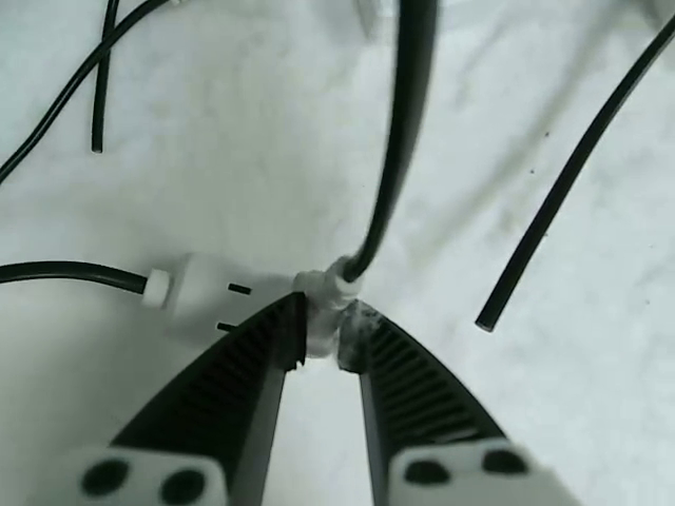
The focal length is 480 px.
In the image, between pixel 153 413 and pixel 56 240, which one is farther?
pixel 56 240

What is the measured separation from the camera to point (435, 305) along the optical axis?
163 mm

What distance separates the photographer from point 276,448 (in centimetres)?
16.1

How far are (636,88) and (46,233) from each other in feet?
0.678

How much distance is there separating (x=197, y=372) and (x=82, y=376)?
0.080 m

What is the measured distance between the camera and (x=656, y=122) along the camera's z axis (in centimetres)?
16.7

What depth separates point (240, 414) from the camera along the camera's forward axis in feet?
0.295

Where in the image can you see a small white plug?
(326, 298)

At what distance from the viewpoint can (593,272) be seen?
16.5 centimetres

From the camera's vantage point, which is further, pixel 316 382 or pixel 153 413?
pixel 316 382

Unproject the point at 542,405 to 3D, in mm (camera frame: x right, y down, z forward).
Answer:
(72, 54, 164)

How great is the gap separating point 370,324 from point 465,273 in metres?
0.056

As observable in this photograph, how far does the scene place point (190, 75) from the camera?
162 millimetres

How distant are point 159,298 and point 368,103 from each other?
0.096 meters

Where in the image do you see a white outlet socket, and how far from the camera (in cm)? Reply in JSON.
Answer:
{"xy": [203, 298], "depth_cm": 16.0}

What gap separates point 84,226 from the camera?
0.159 meters

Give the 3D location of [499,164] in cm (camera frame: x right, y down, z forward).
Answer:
(5.8, -2.8, 16.5)

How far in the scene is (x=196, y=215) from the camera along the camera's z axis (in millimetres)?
161
